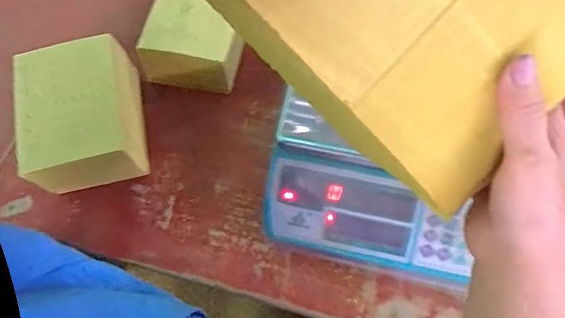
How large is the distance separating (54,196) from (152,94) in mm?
177

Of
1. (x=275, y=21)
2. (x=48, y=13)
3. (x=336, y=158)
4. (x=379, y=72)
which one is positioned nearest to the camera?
(x=275, y=21)

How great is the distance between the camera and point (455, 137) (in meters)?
0.26

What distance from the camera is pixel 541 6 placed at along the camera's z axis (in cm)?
25.1

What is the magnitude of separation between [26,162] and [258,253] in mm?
273

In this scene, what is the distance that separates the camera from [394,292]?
53.2 cm

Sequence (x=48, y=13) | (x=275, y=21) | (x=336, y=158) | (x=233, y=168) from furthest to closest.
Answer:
1. (x=48, y=13)
2. (x=233, y=168)
3. (x=336, y=158)
4. (x=275, y=21)

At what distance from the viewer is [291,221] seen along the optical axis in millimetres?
520

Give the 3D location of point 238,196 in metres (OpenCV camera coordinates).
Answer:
(-0.054, 0.047, 0.583)

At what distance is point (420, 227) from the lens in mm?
498

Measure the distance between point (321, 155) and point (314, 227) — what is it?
8.2cm

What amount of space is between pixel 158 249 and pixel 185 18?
296 mm

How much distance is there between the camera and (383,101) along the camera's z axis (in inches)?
9.26

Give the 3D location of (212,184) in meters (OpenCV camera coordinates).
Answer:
(-0.088, 0.033, 0.589)

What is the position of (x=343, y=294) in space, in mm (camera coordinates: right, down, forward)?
(70, 155, 530)

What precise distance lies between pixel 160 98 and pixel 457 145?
454 millimetres

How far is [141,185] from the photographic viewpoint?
58.6 cm

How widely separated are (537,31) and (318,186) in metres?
0.29

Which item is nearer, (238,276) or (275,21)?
(275,21)

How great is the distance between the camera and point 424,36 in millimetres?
230

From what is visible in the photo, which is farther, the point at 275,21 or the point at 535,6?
the point at 535,6

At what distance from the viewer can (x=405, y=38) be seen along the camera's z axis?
22.8cm

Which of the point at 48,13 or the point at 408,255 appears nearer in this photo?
the point at 408,255
